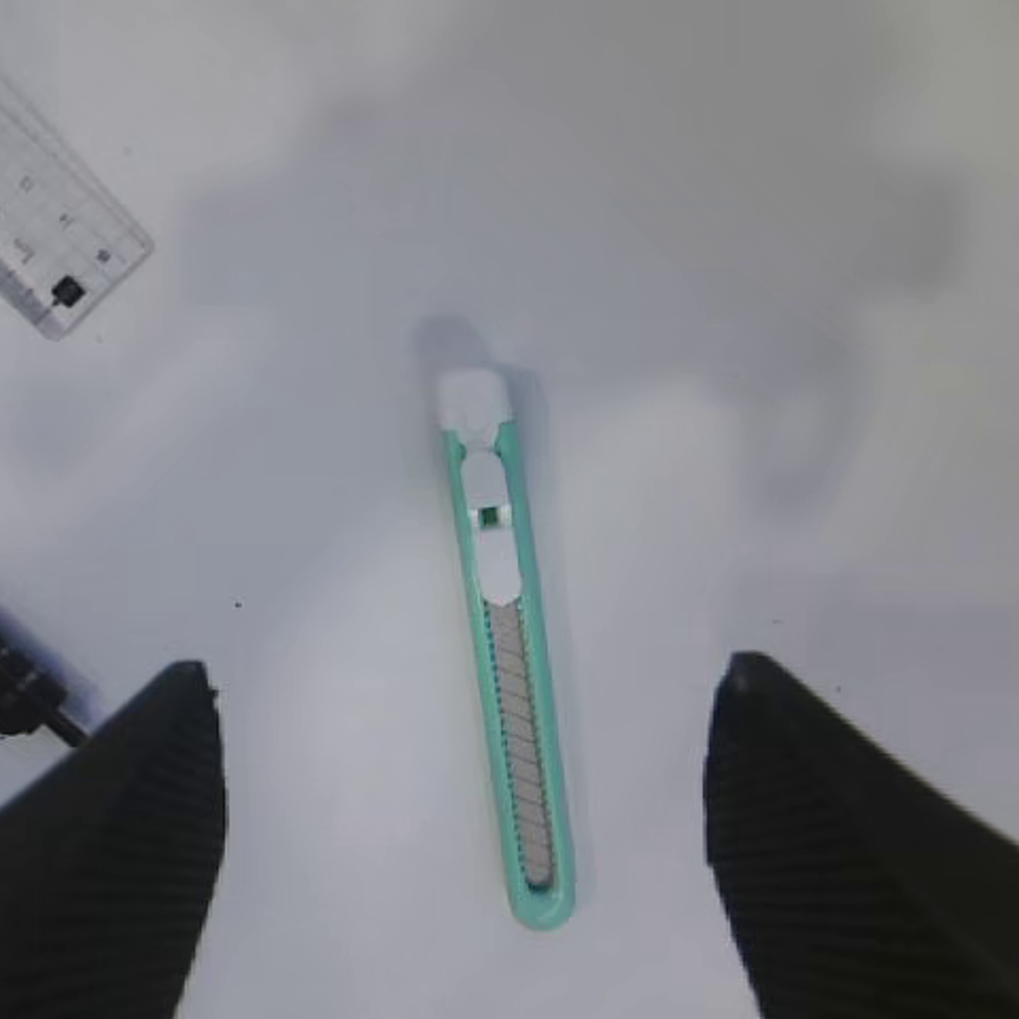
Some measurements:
Tell me the distance between the camera and the green utility knife at 474,408. In inches, please. Digits only.
Answer:
8.4
How far should the jaws open to grab the green utility knife at 474,408? In inches, please. Digits only.
Answer:
0.6
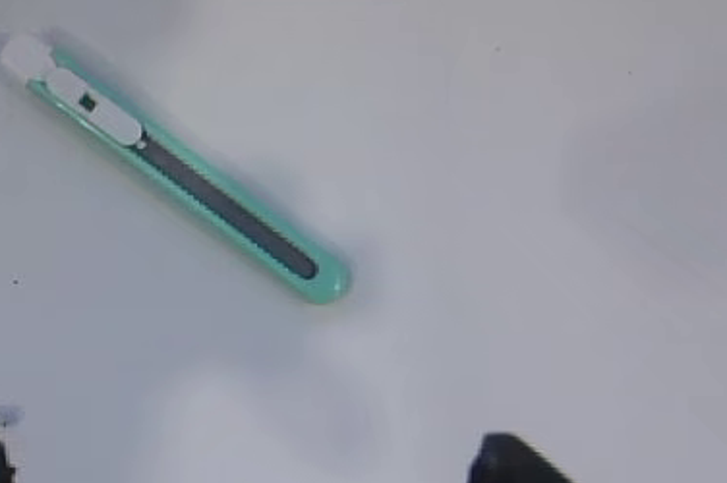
Tell me the distance between the camera and the green utility knife. In inches, please. Digits only.
Answer:
11.5
